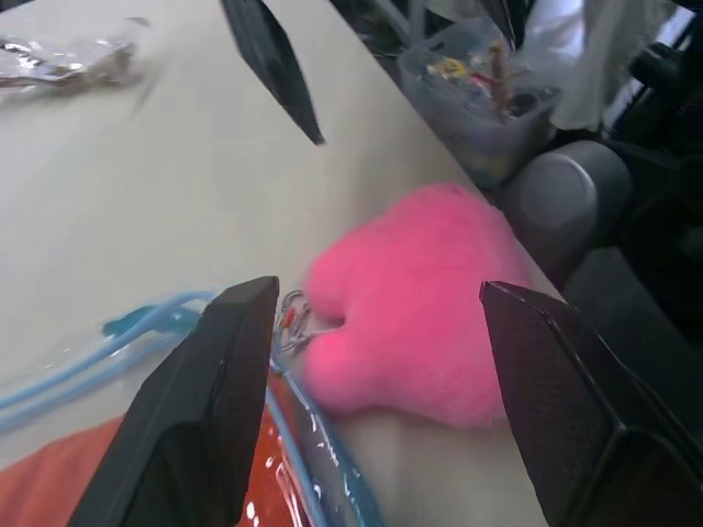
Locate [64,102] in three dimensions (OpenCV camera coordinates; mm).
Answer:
(-265, -151, 396)

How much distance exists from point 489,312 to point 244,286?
5.6cm

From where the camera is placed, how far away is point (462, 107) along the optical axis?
2.844 ft

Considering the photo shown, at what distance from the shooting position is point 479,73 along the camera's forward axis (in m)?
0.88

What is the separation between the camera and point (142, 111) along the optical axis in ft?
1.21

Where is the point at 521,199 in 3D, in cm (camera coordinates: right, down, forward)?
(15.8, -6.2, 40.2)

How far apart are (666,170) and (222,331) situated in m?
0.40

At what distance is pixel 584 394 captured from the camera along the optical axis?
0.06m

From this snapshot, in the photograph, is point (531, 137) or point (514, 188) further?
point (531, 137)

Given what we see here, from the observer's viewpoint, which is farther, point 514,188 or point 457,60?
point 457,60

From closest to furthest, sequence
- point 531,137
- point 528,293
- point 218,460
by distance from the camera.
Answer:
point 218,460, point 528,293, point 531,137

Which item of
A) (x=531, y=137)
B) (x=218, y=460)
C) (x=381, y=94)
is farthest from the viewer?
(x=531, y=137)

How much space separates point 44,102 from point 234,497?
469 millimetres

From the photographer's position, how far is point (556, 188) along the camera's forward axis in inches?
14.57

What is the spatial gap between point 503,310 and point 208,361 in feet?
0.20

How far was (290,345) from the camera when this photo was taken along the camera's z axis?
0.638 ft

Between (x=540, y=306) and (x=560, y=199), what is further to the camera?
(x=560, y=199)

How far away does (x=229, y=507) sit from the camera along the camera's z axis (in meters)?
0.07

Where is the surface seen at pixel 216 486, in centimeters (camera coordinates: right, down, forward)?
(-2.0, 3.3, 6.4)

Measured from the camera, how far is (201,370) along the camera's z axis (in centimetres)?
6.4

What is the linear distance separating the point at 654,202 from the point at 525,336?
0.36 m

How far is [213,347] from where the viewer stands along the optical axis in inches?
2.71

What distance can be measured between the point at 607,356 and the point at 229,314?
6.3 centimetres
